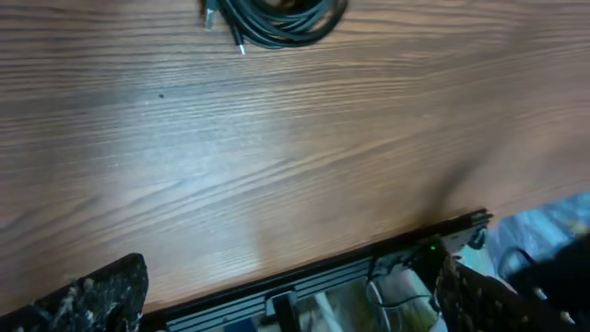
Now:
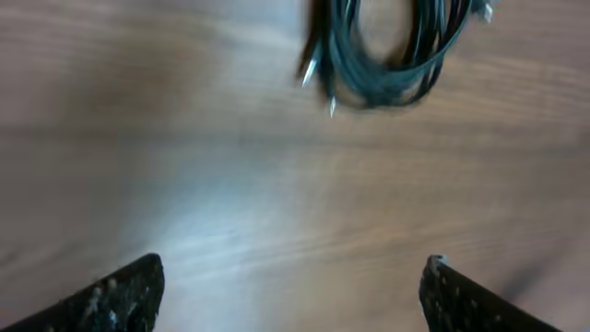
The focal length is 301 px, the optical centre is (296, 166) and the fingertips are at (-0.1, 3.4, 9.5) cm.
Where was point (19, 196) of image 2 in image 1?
out of view
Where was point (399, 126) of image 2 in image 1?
[319, 56]
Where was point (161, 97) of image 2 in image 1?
[63, 62]
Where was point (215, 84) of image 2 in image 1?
[115, 41]
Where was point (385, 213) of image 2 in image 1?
[322, 138]
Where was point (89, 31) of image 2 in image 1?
out of view
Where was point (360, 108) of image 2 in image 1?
[275, 45]
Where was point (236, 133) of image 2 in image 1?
[155, 87]
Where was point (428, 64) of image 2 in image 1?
[326, 0]
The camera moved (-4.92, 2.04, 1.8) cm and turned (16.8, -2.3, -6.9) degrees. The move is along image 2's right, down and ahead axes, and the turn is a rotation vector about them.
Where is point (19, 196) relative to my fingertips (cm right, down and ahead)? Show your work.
Same point in image 1: out of view, so can't triangulate
Estimated depth ≈ 19.8 cm
Right of the camera ≈ -18.5 cm
Down from the camera ≈ 2.0 cm
Offset = (right, down, depth) − fingertips = (-18.5, 2.0, 19.8) − (-0.1, 3.4, 9.5) = (-18.4, -1.4, 10.3) cm
Would closing now pinch that exact spot? no
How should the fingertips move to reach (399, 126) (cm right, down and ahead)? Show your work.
Same point in image 1: (319, 56)
Lens distortion: small
Corrected for the turn = (319, 56) rotated by (-16.8, 2.3, 6.9) degrees = (337, 152)
Parallax in x = 337 − 399 = -62 px
Pixels from centre = 337 − 296 = 41 px
Depth = (focal length × move right − pixels from centre × move ahead) ÷ parallax = (301 × (-4.92) − 41 × 1.8) ÷ (-62) = (-1480.92 − 73.8) ÷ (-62) = -1554.72 ÷ (-62) = 25.1 cm
Right of the camera = (x − centre x) × depth ÷ focal length = (399 − 296) × 25.1 ÷ 301 = 8.6 cm
Down from the camera = (y − centre y) × depth ÷ focal length = (126 − 166) × 25.1 ÷ 301 = -3.3 cm
Offset = (right, down, depth) − fingertips = (8.6, -3.3, 25.1) − (-0.1, 3.4, 9.5) = (8.7, -6.7, 15.6) cm
Would closing now pinch that exact spot? no
